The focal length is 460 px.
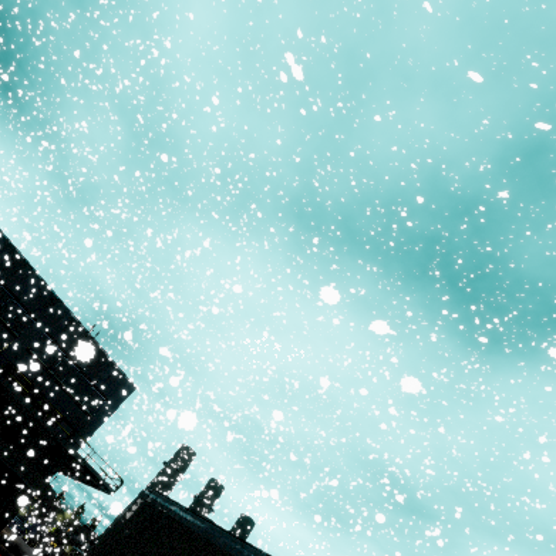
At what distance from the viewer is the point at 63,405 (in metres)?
30.7

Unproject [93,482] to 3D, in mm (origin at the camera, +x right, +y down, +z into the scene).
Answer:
(-13709, 15249, 30648)

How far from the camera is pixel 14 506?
26803 mm

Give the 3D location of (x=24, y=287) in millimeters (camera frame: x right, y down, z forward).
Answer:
(-18294, 812, 30763)

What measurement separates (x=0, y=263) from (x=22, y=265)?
55.7 inches

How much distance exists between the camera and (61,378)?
3117cm

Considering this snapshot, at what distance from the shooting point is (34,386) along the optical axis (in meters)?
29.4

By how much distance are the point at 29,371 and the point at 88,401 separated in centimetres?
497

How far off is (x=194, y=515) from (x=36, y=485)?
90.6 ft

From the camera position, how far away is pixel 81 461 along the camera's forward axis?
27828 millimetres

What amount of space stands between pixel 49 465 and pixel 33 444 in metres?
1.88

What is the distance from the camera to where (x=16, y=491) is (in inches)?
1073

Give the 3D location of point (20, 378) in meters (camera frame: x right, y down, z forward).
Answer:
(-18.04, 7.13, 29.12)

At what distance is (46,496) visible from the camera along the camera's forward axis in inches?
1103

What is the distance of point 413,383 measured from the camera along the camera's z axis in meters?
4.12

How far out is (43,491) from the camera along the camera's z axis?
27435mm
